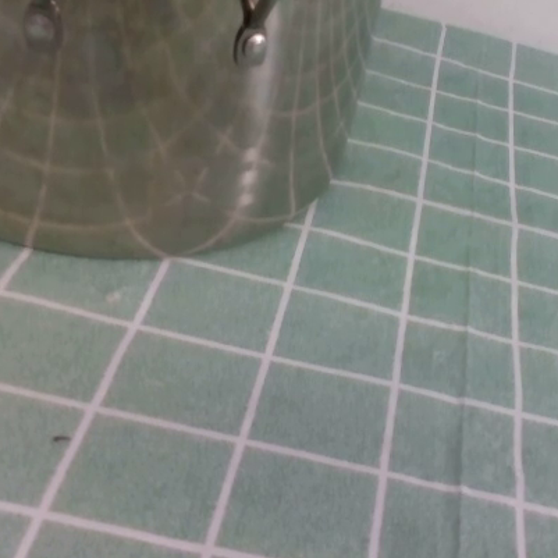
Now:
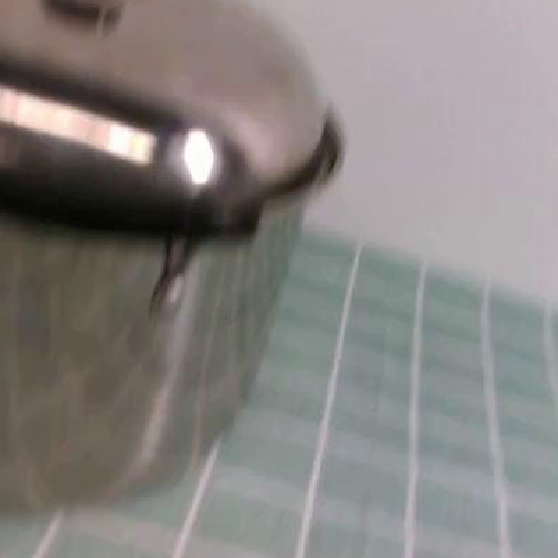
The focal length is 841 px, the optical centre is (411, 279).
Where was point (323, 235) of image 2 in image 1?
[405, 17]
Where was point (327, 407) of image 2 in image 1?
[421, 179]
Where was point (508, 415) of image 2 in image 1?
out of view
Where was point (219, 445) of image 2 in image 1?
[313, 211]
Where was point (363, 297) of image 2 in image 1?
[452, 76]
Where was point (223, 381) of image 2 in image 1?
[313, 143]
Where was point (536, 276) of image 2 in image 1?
out of view
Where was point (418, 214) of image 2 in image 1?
out of view
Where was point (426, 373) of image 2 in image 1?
[521, 148]
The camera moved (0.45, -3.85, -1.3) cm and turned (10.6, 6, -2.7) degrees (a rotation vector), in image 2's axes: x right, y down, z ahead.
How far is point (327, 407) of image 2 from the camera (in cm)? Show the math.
In image 1: (421, 179)
Lens distortion: small
With the camera's turn undone = (421, 179) rotated by (-10.6, -6, 2.7) degrees = (334, 334)
Parallax in y = 334 − 407 = -73 px
Pixels from centre = 334 − 279 = 55 px
Depth = (focal length × move down − pixels from centre × move ahead) / parallax = (841 × (-3.85) − 55 × (-1.3)) / (-73) = (-3237.85 − (-71.5)) / (-73) = -3166.35 / (-73) = 43.4 cm
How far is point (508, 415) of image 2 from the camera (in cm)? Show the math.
In image 1: out of view, so can't triangulate
Estimated depth ≈ 49.2 cm
